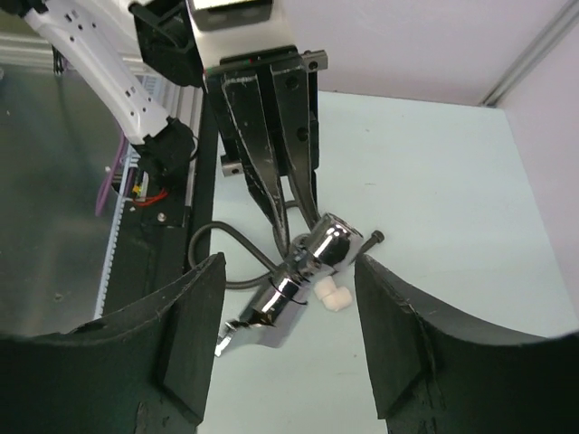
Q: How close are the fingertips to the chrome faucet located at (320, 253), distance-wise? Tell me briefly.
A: The chrome faucet located at (320, 253) sits 18 mm from the gripper's fingertips.
